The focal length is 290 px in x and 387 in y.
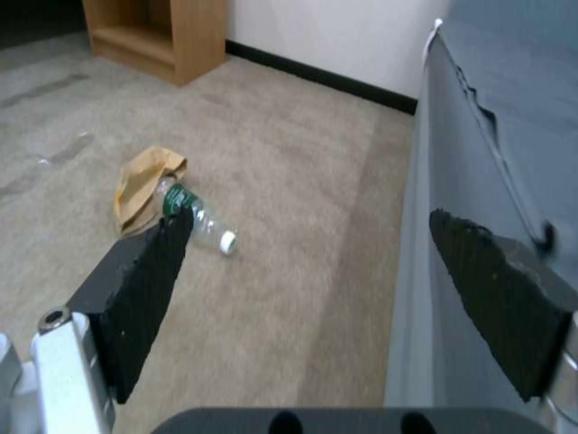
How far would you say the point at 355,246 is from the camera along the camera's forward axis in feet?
2.10

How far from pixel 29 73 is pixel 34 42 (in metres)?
0.27

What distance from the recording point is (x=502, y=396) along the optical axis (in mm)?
136

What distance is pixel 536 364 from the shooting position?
0.08m

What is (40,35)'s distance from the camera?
1.18m

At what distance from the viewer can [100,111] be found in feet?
2.82

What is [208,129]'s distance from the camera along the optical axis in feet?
2.88

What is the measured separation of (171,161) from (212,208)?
11.7cm

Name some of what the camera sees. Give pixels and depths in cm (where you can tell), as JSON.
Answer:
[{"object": "blue-grey sofa", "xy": [481, 150], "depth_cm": 26.2}, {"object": "clear green-labelled bottle", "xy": [201, 217]}, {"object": "tan paper wrapper", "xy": [141, 187], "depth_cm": 58.7}, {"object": "wooden nightstand", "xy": [162, 30], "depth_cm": 120.0}]

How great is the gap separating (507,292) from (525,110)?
32.2 cm

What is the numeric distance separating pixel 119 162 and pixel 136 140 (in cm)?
9.2

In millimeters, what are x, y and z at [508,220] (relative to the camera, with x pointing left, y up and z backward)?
(-142, -1, -190)

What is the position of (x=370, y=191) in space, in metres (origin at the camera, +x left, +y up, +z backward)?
(-0.217, 0.056, -0.789)

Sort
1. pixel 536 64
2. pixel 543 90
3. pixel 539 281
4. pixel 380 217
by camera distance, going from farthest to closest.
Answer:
1. pixel 380 217
2. pixel 536 64
3. pixel 543 90
4. pixel 539 281

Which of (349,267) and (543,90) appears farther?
(349,267)

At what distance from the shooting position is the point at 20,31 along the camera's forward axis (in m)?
1.17

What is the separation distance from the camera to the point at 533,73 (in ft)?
1.51

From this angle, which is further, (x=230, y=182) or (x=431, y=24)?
(x=431, y=24)
